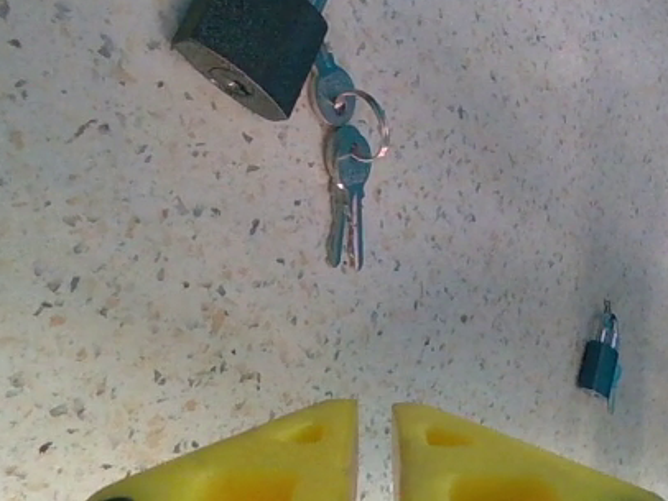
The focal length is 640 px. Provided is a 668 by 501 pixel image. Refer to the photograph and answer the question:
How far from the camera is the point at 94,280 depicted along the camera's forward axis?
0.133 metres

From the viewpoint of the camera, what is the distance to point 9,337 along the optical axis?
0.122 m

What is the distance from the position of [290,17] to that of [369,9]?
1.75 inches

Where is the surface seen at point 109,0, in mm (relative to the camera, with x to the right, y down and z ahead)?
(-45, -50, 127)

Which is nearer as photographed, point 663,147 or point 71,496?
point 71,496

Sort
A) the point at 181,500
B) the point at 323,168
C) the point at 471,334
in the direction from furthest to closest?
1. the point at 471,334
2. the point at 323,168
3. the point at 181,500

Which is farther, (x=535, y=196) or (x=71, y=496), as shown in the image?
(x=535, y=196)

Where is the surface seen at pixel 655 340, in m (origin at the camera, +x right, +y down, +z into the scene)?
(0.204, 0.057, 0.399)

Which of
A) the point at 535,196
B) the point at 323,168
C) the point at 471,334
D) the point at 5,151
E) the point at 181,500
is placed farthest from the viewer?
the point at 535,196

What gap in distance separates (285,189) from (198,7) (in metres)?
0.051

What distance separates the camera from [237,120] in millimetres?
153

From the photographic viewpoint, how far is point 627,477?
15.02 inches

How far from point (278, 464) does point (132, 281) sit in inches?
2.99

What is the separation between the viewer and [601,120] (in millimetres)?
310

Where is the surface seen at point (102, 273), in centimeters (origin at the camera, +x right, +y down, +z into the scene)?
(-4.7, 0.4, 13.4)

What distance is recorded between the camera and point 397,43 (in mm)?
192

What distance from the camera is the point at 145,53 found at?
0.135m

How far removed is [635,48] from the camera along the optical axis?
0.337m

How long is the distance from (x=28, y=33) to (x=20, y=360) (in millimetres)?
61

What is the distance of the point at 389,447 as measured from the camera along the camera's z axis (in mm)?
209

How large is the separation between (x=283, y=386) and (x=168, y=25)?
9.5 cm

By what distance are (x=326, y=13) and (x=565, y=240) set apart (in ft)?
0.568

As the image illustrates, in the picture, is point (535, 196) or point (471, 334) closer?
point (471, 334)
